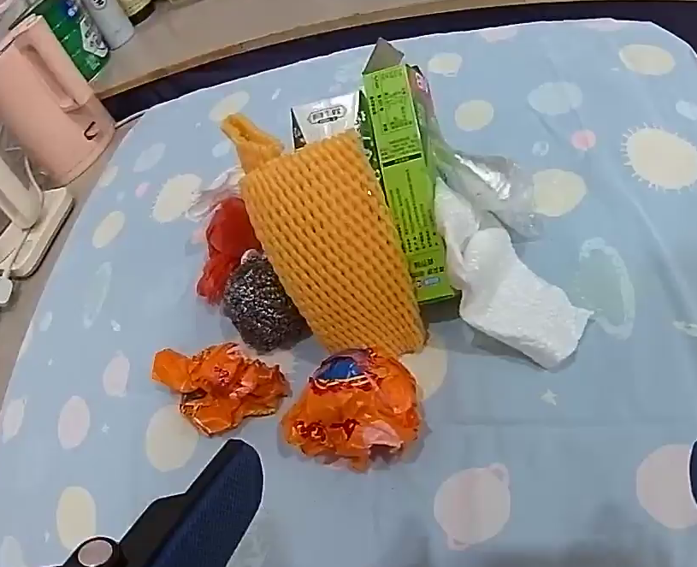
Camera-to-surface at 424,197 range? It's 30 centimeters away.
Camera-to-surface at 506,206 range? It's 29 centimeters away.
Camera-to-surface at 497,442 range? It's 27 centimeters away.
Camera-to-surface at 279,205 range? It's 27 centimeters away.
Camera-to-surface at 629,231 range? It's 31 centimeters away.
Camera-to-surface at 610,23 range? It's 45 centimeters away.
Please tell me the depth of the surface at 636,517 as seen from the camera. 22 centimeters from the camera.
